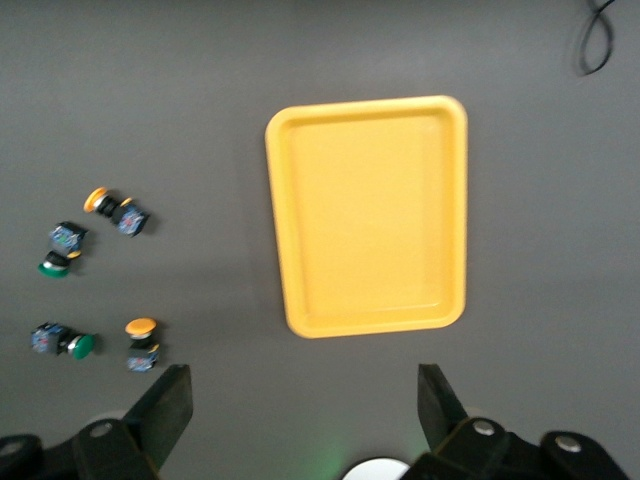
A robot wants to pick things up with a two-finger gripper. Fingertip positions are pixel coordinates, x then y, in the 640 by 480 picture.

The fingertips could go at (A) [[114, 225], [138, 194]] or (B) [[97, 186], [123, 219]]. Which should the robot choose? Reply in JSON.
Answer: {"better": "A", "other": "finger_hits_object"}

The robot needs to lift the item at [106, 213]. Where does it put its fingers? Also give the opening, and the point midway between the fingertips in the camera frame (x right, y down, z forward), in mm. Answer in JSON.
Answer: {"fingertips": [[118, 234], [133, 190]], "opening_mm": 72, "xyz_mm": [-287, -42, 562]}

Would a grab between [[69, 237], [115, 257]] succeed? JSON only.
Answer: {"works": false, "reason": "finger_hits_object"}

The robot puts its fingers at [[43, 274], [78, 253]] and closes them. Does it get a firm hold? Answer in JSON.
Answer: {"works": false, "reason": "finger_hits_object"}

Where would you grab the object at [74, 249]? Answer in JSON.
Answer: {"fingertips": [[46, 235], [94, 253]]}

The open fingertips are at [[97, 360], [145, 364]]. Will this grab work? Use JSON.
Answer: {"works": false, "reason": "finger_hits_object"}

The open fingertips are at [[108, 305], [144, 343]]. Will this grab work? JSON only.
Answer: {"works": false, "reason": "finger_hits_object"}

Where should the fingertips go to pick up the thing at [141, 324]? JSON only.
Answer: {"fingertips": [[128, 342], [165, 344]]}

